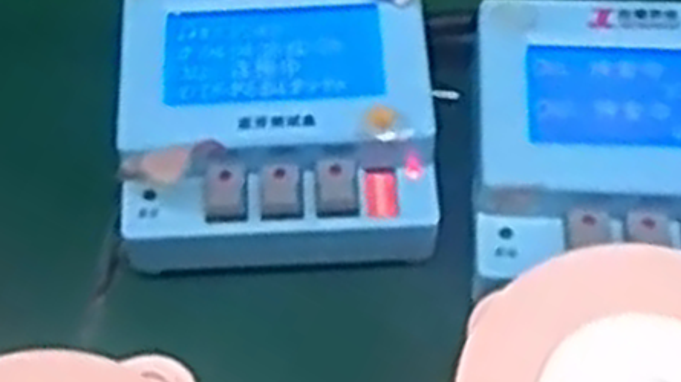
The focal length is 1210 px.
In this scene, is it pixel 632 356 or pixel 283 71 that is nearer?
pixel 632 356

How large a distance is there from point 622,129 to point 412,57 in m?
0.070

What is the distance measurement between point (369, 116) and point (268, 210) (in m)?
0.043

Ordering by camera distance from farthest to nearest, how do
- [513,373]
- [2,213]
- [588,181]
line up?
1. [2,213]
2. [588,181]
3. [513,373]

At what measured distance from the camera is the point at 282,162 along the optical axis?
386 mm

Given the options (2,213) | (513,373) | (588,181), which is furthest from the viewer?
(2,213)

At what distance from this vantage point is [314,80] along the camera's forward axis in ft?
1.292

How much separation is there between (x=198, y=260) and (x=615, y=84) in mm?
147

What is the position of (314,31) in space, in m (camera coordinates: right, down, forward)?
(-0.009, -0.054, 0.404)

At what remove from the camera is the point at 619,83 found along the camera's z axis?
0.394 m

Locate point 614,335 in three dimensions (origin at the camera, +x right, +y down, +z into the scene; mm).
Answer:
(75, 40, 339)

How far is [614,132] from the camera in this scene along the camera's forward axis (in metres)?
0.383

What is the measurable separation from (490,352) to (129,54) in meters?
0.154

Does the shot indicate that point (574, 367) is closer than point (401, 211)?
Yes

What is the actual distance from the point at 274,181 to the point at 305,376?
0.222 feet

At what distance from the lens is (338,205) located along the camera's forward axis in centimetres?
38.4

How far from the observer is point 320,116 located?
0.383 metres

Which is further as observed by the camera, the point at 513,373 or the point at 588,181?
the point at 588,181

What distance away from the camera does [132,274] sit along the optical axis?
399 millimetres

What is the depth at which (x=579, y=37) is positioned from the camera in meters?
0.401

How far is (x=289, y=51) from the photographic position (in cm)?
40.0

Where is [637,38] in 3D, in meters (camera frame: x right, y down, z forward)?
(0.097, -0.050, 0.402)

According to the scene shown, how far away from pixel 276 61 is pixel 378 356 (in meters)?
0.103
